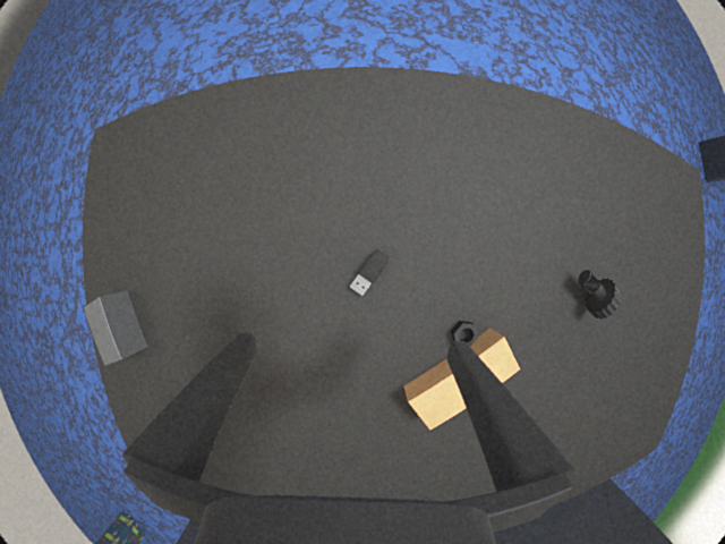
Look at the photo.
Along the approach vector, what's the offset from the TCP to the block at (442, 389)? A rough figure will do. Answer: Along the gripper's pointing direction, the block at (442, 389) lies ahead of the fingertips by 6 centimeters.
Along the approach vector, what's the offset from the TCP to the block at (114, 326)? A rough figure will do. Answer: Along the gripper's pointing direction, the block at (114, 326) lies ahead of the fingertips by 6 centimeters.
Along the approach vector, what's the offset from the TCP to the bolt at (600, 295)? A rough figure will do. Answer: Along the gripper's pointing direction, the bolt at (600, 295) lies ahead of the fingertips by 7 centimeters.
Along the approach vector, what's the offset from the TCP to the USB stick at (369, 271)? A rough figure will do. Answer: Along the gripper's pointing direction, the USB stick at (369, 271) lies ahead of the fingertips by 10 centimeters.
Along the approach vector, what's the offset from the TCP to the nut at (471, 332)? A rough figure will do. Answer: Along the gripper's pointing direction, the nut at (471, 332) lies ahead of the fingertips by 9 centimeters.
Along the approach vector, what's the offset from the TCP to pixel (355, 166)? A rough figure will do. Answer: Along the gripper's pointing direction, pixel (355, 166) lies ahead of the fingertips by 13 centimeters.
